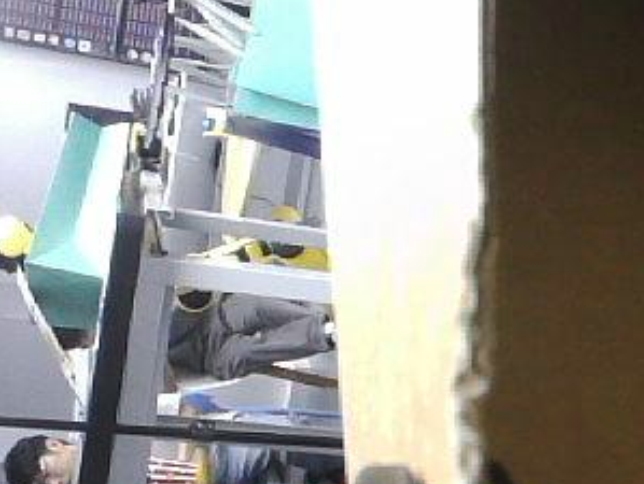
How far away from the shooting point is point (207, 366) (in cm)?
210.1

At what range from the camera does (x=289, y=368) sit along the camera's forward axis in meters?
2.09

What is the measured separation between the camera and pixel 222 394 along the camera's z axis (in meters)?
2.11

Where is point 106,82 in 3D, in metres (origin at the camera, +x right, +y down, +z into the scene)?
(-0.512, -0.383, 2.648)

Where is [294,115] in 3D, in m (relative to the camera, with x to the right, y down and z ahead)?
(-0.034, -0.159, 1.344)

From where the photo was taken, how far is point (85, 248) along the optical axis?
128.9cm

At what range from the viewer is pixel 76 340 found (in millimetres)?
1417

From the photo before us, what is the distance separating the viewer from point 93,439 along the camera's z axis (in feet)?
3.86

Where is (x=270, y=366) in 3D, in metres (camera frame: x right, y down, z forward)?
(-0.098, 0.241, 2.070)

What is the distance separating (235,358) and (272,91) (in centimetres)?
86.9

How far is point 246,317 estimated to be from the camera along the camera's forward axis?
2091 mm

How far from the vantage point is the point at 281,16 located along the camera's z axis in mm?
1325

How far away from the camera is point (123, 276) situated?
1.16m
